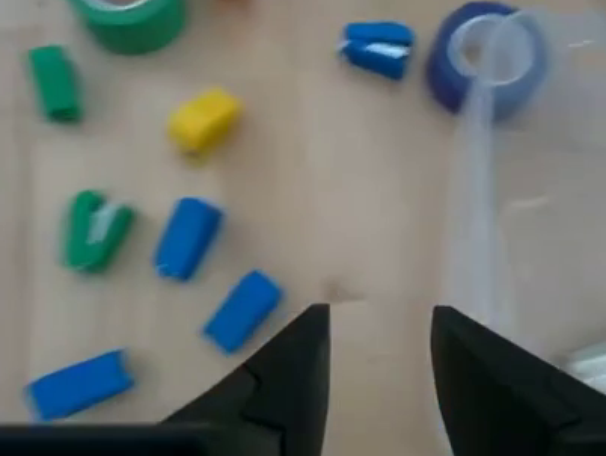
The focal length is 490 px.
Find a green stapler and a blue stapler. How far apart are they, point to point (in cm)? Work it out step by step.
Green stapler: at (89, 227), depth ≈ 23.0 cm
Blue stapler: at (241, 308), depth ≈ 21.9 cm
Gap across the image ≈ 8.3 cm
Depth gap = 23.0 − 21.9 = 1.1 cm
Total distance = √(gap across the image² + depth gap²) = √(8.3² + 1.1²) = 8.4 cm
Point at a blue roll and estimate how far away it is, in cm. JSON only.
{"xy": [477, 56], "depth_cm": 26.5}
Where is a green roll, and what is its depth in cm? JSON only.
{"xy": [130, 3], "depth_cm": 25.4}
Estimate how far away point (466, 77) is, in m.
0.255
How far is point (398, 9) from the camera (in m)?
0.290
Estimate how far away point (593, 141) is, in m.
0.275
